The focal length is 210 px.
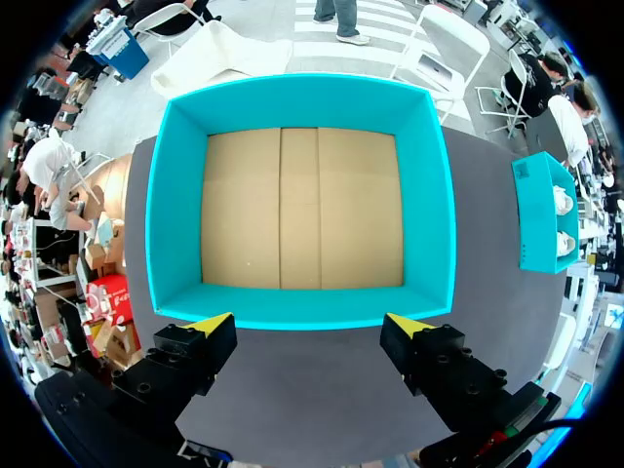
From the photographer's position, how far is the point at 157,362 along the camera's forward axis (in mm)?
50

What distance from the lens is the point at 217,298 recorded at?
0.264m

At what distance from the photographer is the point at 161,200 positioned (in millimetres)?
217

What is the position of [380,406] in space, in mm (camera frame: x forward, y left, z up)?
(340, -163, -388)

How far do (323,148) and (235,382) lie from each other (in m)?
0.492

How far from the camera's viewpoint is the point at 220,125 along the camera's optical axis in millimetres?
300

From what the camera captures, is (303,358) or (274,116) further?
(303,358)

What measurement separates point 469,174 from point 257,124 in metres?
0.448

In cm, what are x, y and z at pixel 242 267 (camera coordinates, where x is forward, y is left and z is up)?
(33.1, 11.4, -4.8)

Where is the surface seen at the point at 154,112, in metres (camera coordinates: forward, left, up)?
(0.361, 0.425, 0.345)

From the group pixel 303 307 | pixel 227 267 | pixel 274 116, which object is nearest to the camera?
pixel 303 307

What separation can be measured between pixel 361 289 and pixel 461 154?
0.372 meters

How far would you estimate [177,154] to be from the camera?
0.244 m

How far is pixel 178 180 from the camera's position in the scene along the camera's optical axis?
0.842 feet

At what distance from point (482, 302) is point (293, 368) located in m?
0.446

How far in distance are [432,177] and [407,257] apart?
146 mm

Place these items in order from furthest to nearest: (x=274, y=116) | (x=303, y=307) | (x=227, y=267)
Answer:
(x=227, y=267)
(x=274, y=116)
(x=303, y=307)

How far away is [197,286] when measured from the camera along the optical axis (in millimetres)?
308

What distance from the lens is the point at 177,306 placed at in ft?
0.700

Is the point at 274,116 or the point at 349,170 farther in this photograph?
the point at 349,170

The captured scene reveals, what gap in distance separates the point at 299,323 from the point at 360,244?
180 millimetres

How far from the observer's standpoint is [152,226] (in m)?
0.201
